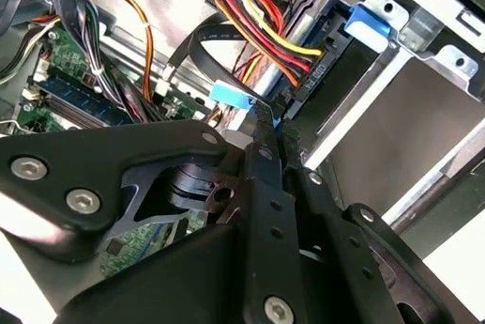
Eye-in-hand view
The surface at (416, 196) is 16.8 cm above the table.
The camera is 30.7 cm above the table.
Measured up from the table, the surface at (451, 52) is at 16.0 cm.
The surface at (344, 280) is 24.6 cm above the table.
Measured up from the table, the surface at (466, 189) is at 17.5 cm.
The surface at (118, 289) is 26.2 cm above the table.
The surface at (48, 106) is 1.9 cm above the table.
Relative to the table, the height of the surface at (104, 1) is 0.0 cm.
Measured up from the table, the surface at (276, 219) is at 23.6 cm.
